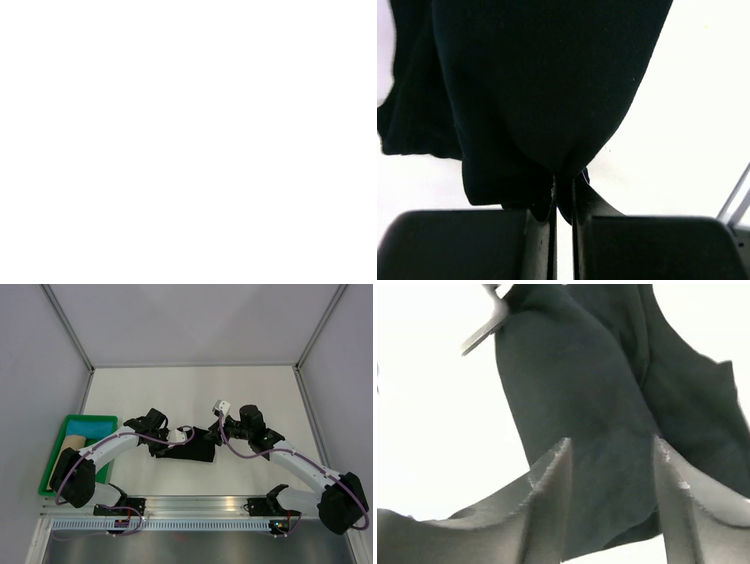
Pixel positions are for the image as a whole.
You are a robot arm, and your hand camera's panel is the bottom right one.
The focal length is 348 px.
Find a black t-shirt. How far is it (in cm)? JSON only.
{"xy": [599, 391], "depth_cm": 30.5}
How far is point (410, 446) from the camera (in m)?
0.347
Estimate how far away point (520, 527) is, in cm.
7.5
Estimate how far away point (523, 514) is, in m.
0.078
